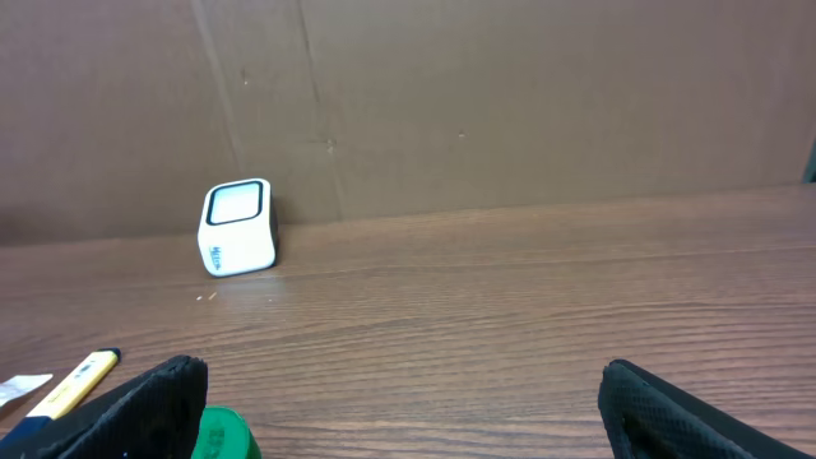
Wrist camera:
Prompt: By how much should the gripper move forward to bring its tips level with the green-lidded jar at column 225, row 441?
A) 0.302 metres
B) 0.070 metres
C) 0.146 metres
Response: B

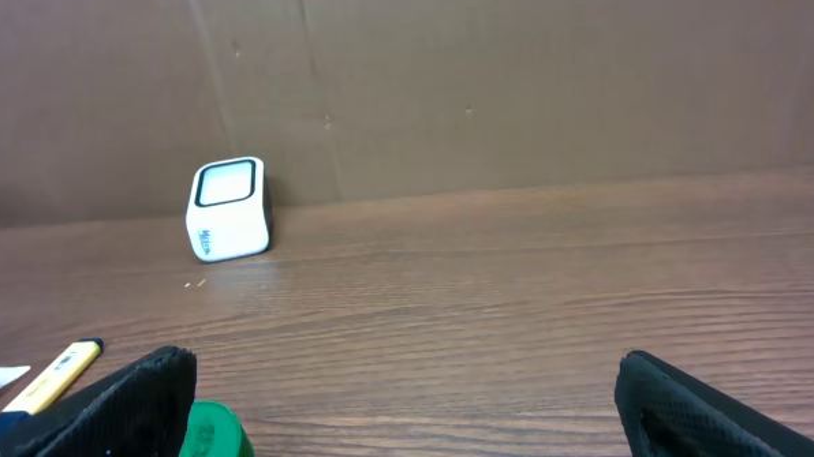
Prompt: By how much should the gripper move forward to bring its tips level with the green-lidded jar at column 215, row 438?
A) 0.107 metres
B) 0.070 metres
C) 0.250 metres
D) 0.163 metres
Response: B

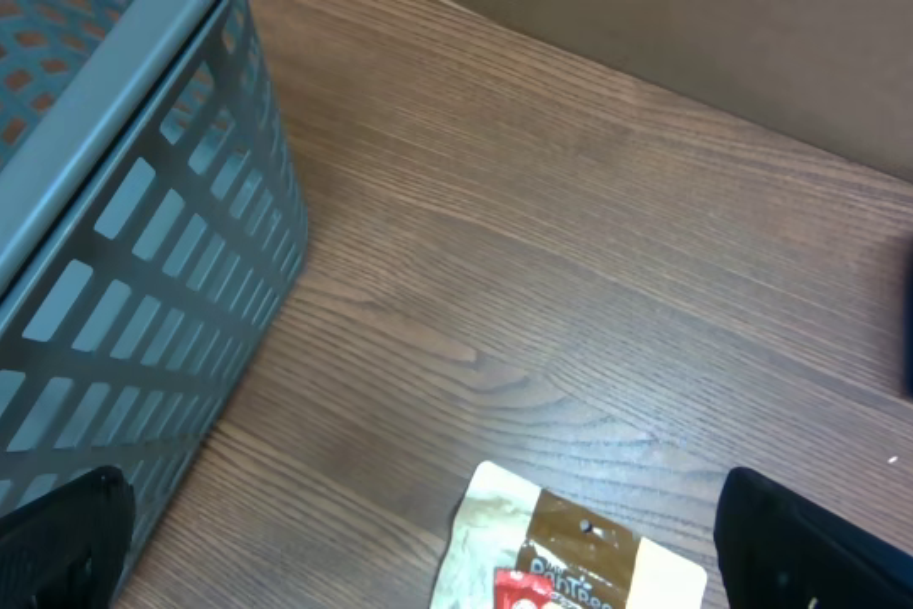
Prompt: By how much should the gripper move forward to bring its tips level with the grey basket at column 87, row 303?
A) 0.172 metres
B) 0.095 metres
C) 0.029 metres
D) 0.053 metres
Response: B

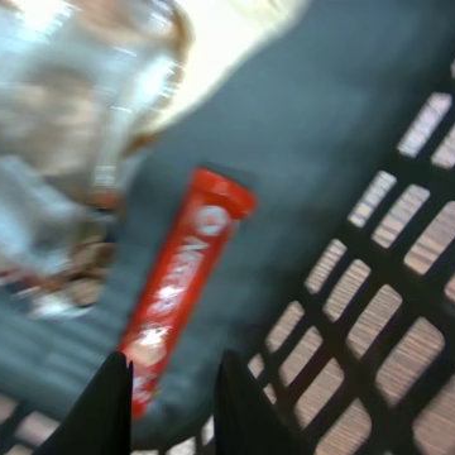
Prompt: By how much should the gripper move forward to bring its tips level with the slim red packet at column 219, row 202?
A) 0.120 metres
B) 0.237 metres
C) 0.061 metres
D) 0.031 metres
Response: A

